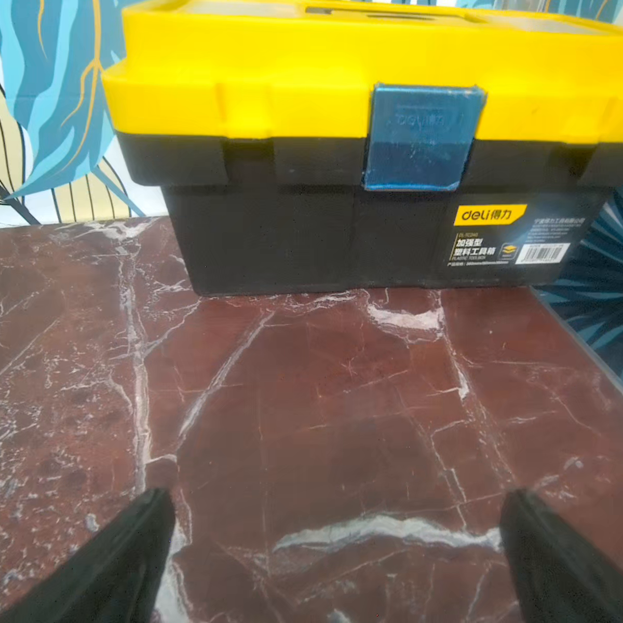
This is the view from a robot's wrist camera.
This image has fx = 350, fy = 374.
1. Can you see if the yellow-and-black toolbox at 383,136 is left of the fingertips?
No
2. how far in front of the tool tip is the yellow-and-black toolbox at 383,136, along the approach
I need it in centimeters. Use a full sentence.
For the fingertips to be even with the yellow-and-black toolbox at 383,136, the arm must advance 16.6cm.
